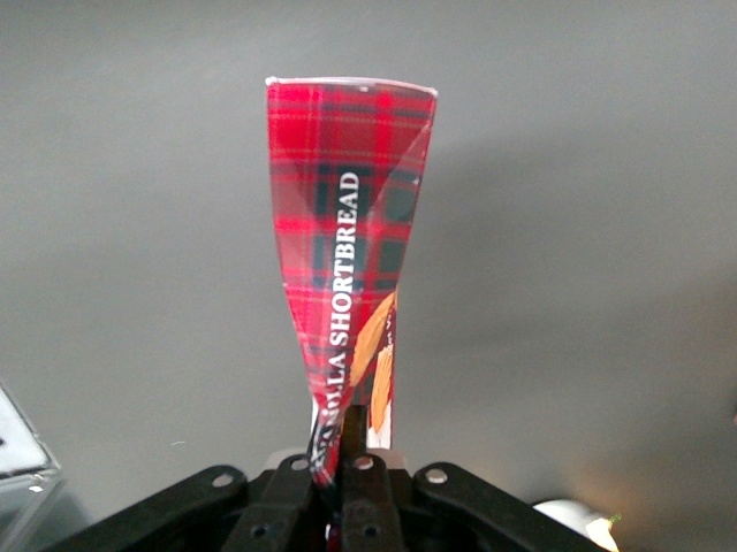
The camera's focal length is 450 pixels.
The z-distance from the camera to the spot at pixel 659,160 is 509 mm.
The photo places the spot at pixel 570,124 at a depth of 489 mm.
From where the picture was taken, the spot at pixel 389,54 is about 454 mm away.
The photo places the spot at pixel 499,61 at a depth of 462 mm.
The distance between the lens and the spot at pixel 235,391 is 592 mm.
